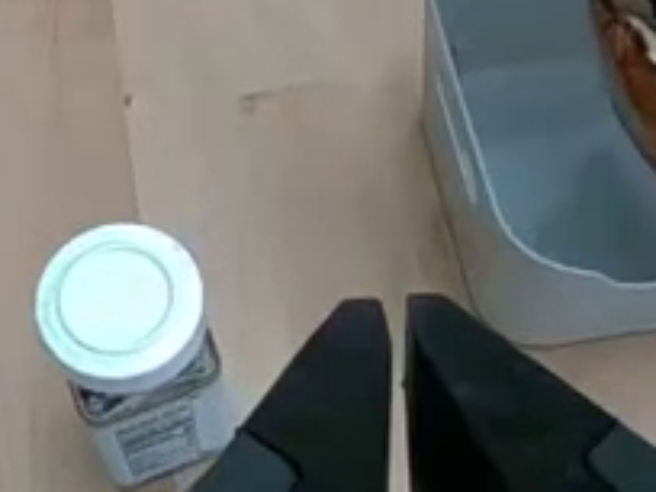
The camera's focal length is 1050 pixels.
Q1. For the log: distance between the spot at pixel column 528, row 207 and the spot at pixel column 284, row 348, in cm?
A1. 11.2

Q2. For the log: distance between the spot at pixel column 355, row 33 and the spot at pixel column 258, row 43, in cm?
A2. 4.2

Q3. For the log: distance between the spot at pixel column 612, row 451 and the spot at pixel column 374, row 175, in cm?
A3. 34.5

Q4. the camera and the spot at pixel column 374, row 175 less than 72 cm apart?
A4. yes

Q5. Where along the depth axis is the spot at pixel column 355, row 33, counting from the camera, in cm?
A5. 44.8

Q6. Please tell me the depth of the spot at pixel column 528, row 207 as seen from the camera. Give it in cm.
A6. 41.1

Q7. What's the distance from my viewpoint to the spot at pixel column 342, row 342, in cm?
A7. 9.5

